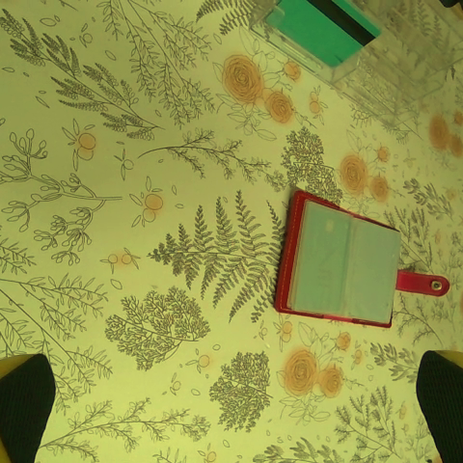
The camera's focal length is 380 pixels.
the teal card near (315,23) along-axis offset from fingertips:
28 centimetres
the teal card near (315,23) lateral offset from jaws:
Right by 7 centimetres
